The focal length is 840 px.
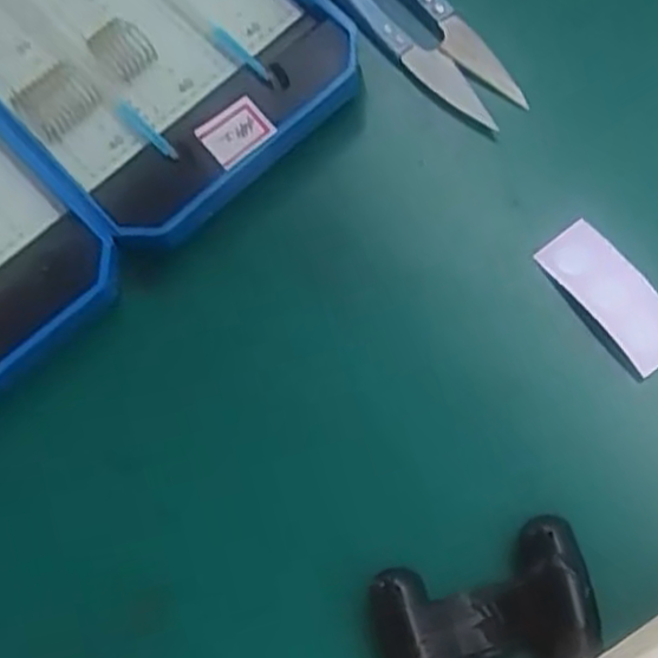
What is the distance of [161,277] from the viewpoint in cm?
24.6

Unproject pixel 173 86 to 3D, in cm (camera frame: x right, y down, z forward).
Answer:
(-4.3, -6.8, 25.7)

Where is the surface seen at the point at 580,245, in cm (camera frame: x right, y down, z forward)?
(6.9, -2.2, 22.6)

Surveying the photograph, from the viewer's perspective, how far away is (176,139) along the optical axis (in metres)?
0.25

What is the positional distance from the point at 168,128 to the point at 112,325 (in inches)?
2.25

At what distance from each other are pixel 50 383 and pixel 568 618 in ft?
0.49

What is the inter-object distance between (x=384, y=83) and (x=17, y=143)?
105 millimetres

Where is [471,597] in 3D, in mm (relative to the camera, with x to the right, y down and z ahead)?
(35, 65, 195)

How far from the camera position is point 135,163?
252 mm

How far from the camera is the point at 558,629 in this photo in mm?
186

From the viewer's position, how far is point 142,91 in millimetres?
258

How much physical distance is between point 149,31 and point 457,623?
188mm

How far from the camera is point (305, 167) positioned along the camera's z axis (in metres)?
0.25

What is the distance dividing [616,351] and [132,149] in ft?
0.48

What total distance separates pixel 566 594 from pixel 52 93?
19.8 cm

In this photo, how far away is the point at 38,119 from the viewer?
0.26 metres

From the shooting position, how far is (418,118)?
9.79 inches

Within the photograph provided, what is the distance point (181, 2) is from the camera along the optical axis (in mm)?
266
